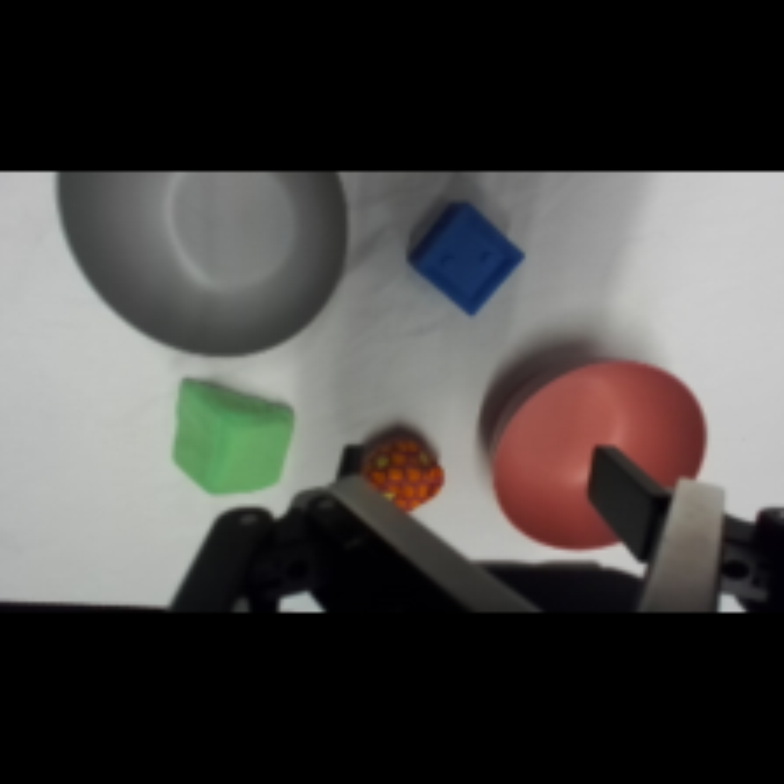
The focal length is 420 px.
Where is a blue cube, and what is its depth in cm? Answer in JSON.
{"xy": [467, 257], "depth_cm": 29.6}
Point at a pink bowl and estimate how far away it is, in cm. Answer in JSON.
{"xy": [551, 446], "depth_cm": 40.4}
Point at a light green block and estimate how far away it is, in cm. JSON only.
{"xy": [232, 435], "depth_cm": 33.6}
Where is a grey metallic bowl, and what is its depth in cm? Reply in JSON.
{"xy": [201, 253], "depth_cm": 32.7}
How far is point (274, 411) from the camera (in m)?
0.364
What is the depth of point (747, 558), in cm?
9.9
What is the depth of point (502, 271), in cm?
30.1
